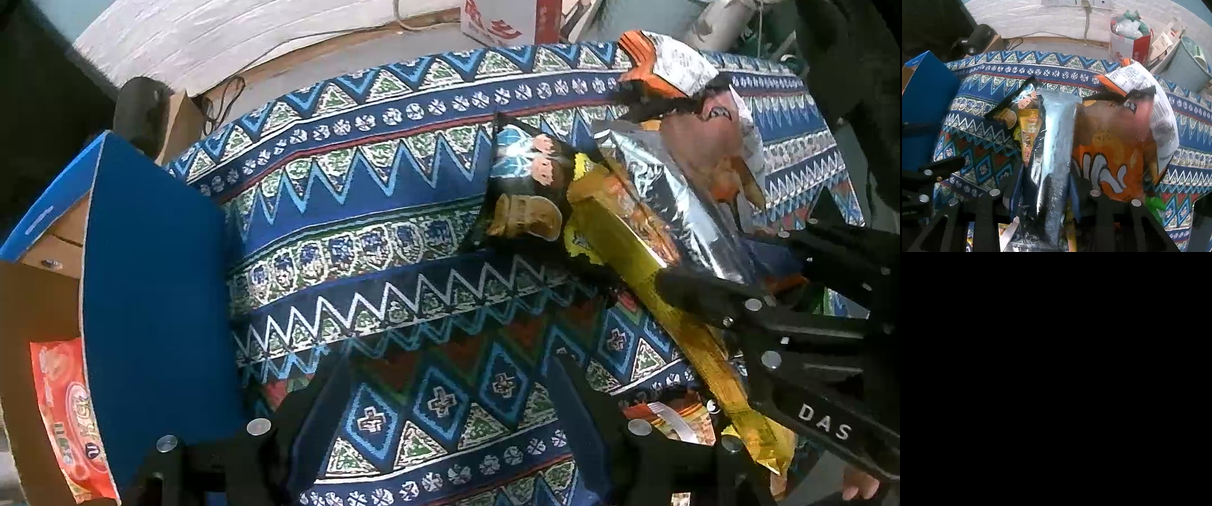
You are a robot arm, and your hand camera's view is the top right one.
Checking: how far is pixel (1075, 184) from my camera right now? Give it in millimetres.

88

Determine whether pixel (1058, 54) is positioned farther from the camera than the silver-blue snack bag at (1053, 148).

Yes

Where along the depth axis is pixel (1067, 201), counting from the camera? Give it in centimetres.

9.0

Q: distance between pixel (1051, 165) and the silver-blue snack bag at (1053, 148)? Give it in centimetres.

1.4

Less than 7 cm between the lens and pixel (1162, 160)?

No

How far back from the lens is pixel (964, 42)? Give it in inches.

24.0

